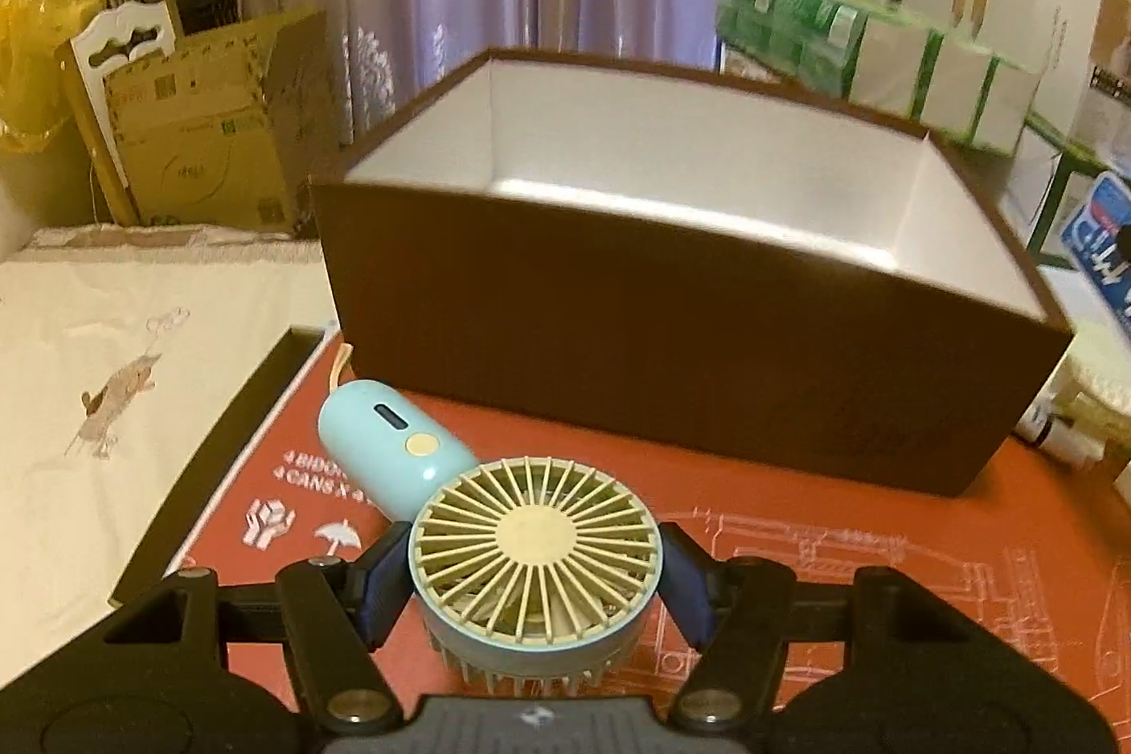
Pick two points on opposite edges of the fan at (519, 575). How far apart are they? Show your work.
Physical size ≈ 5.3 cm
Edge pixels: (413, 577), (659, 573)
Size in pixels = √((659 − 413)² + (577 − 573)²) = 246 px
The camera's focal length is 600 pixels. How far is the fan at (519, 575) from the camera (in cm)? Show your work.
Depth = focal length × physical size / size in pixels = 600 × 5.3 / 246 = 12.9 cm
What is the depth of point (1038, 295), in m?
0.206
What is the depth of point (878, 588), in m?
0.082
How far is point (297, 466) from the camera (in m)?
0.275
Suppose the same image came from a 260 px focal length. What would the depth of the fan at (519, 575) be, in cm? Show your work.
Depth = focal length × physical size / size in pixels = 260 × 5.3 / 246 = 5.6 cm
